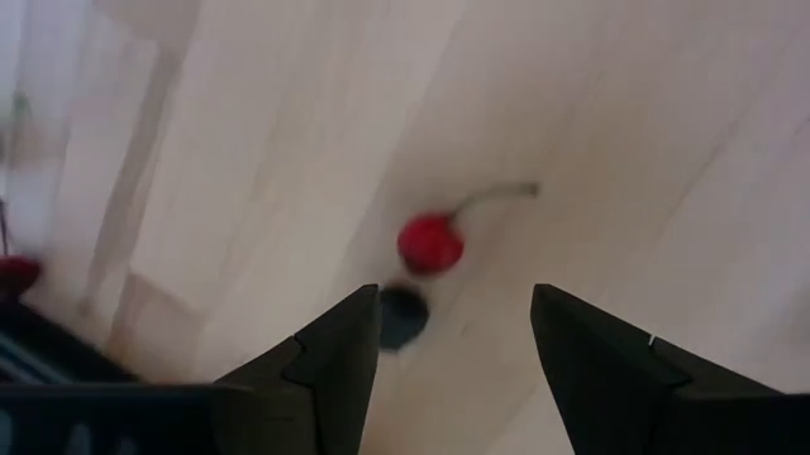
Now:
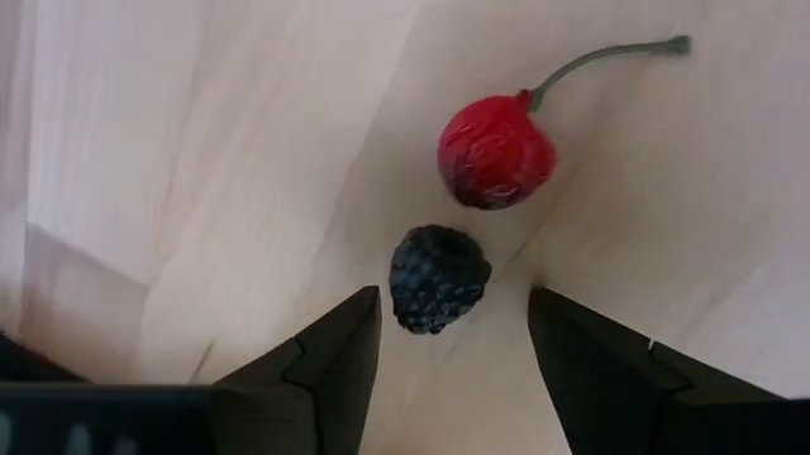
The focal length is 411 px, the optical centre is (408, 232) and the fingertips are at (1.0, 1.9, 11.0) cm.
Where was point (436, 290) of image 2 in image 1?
[391, 320]
